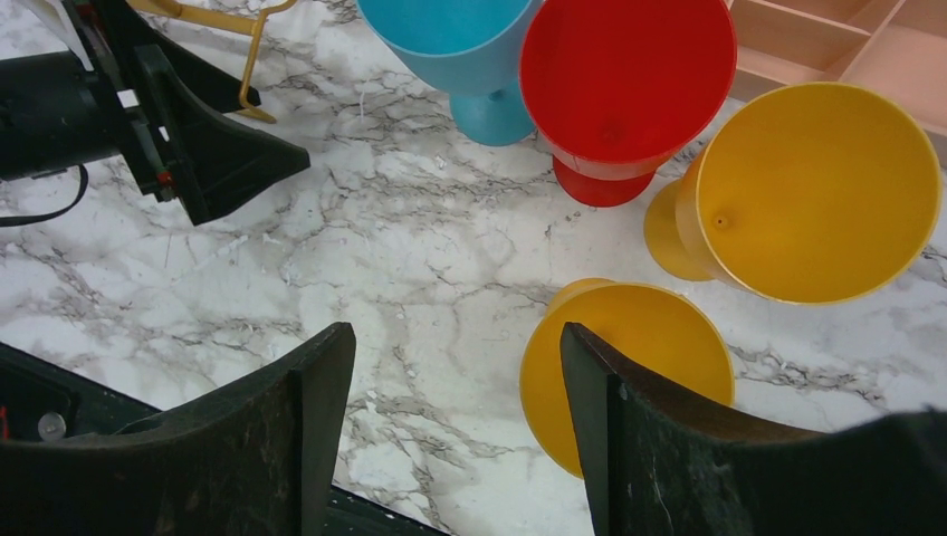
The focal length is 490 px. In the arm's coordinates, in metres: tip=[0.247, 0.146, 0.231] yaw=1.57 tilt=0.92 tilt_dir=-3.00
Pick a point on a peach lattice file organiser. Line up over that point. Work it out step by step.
Peach lattice file organiser: pixel (892, 60)
Spot straight below the gripper: (524, 305)
Gap right in the picture ≈ 0.234 m
Gap up in the picture ≈ 0.153 m
Picture right, in the arm's axes = (cos(yaw), sin(yaw)) = (cos(1.57), sin(1.57)) = (0.001, 1.000)
Picture up, in the arm's axes = (-sin(yaw), cos(yaw)) = (-1.000, 0.001)
Move = gap right × picture right + gap up × picture up = 0.234 × (0.001, 1.000) + 0.153 × (-1.000, 0.001) = (-0.153, 0.234) m
Target = tip + move = (0.247, 0.146) + (-0.153, 0.234) = (0.094, 0.380) m
Length of the move = √((-0.153)² + 0.234²) = 0.280 m
Already lined up (within 0.02 m)? 0.280 ≥ 0.02, so no
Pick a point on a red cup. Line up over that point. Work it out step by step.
Red cup: pixel (629, 61)
Spot straight below the gripper: (524, 305)
Gap right in the picture ≈ 0.063 m
Gap up in the picture ≈ 0.120 m
Picture right, in the arm's axes = (cos(yaw), sin(yaw)) = (cos(1.57), sin(1.57)) = (0.001, 1.000)
Picture up, in the arm's axes = (-sin(yaw), cos(yaw)) = (-1.000, 0.001)
Move = gap right × picture right + gap up × picture up = 0.063 × (0.001, 1.000) + 0.120 × (-1.000, 0.001) = (-0.120, 0.063) m
Target = tip + move = (0.247, 0.146) + (-0.120, 0.063) = (0.127, 0.209) m
Length of the move = √((-0.120)² + 0.063²) = 0.136 m
Already lined up (within 0.02 m)? 0.136 ≥ 0.02, so no
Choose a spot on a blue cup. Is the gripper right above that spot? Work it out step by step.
Blue cup: pixel (455, 38)
Spot straight below the gripper: (524, 305)
Gap right in the picture ≈ -0.029 m
Gap up in the picture ≈ 0.157 m
Picture right, in the arm's axes = (cos(yaw), sin(yaw)) = (cos(1.57), sin(1.57)) = (0.001, 1.000)
Picture up, in the arm's axes = (-sin(yaw), cos(yaw)) = (-1.000, 0.001)
Move = gap right × picture right + gap up × picture up = -0.029 × (0.001, 1.000) + 0.157 × (-1.000, 0.001) = (-0.157, -0.029) m
Target = tip + move = (0.247, 0.146) + (-0.157, -0.029) = (0.090, 0.117) m
Length of the move = √((-0.157)² + (-0.029)²) = 0.160 m
Lined up (within 0.02 m)? 0.160 ≥ 0.02, so no
